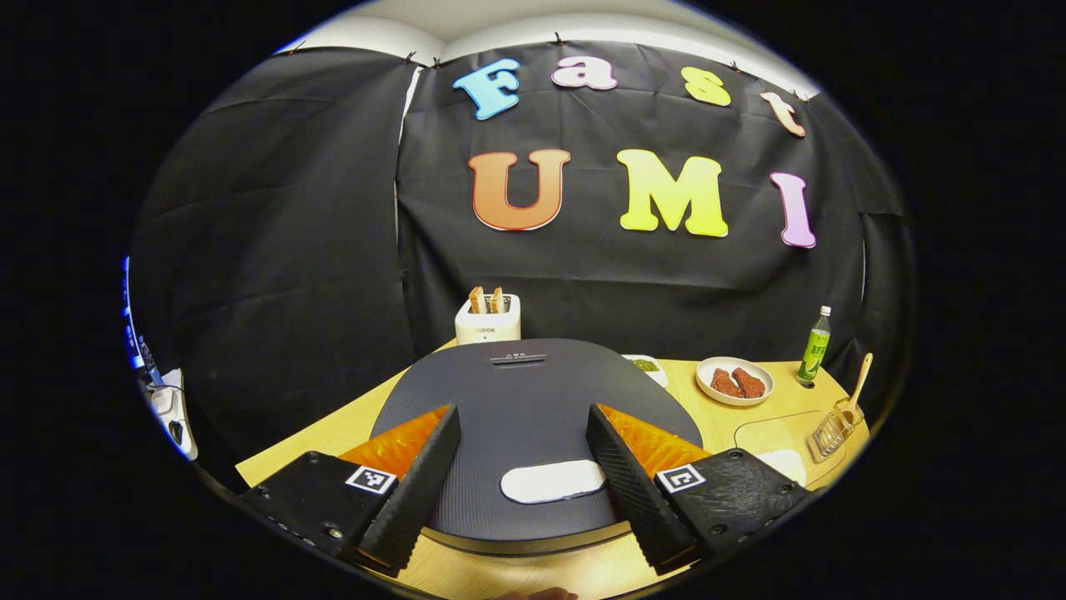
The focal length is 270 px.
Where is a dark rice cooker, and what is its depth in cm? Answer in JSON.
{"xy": [533, 392], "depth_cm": 18.7}
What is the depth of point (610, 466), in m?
0.098
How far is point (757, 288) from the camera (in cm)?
57.6
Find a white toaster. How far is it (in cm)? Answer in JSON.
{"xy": [488, 319], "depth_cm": 46.1}
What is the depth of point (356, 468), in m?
0.062
